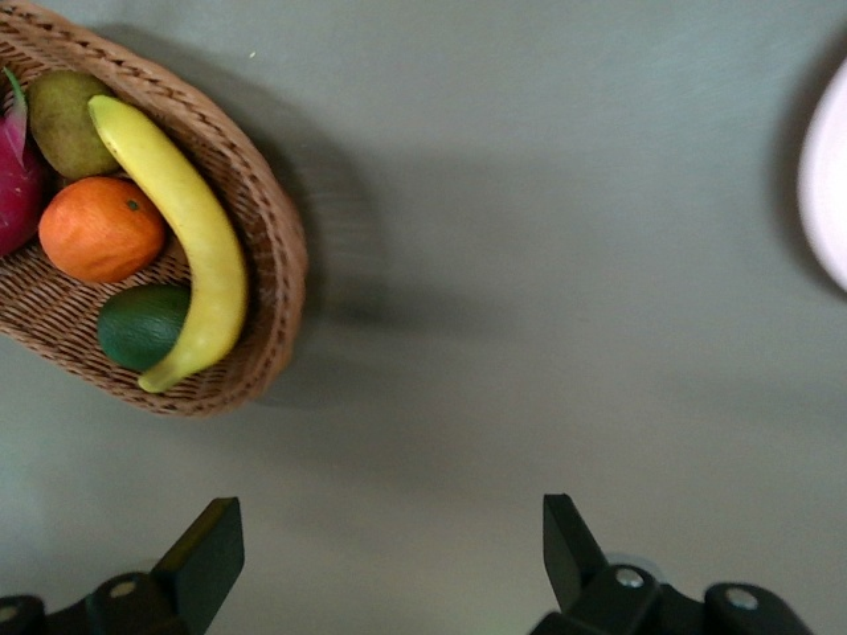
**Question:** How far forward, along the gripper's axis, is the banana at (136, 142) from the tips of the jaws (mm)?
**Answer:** 177 mm

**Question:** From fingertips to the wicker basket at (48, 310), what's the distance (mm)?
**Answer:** 390 mm

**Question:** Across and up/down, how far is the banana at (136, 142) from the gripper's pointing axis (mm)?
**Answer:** 171 mm to the left, then 153 mm up

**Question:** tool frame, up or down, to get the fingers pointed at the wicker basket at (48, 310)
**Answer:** up

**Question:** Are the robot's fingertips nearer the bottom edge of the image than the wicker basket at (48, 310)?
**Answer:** yes

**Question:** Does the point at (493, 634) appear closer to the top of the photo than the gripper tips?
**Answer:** no

